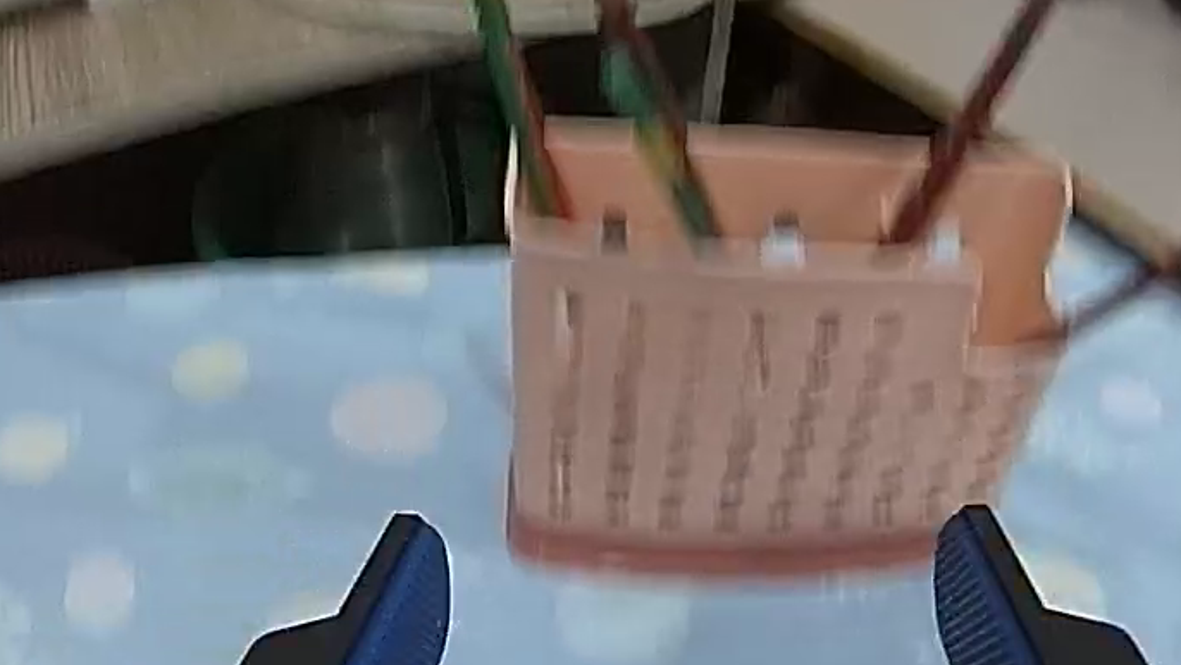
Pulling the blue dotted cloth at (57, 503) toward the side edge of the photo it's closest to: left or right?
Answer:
Left
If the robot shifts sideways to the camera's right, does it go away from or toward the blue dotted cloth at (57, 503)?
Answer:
Away from
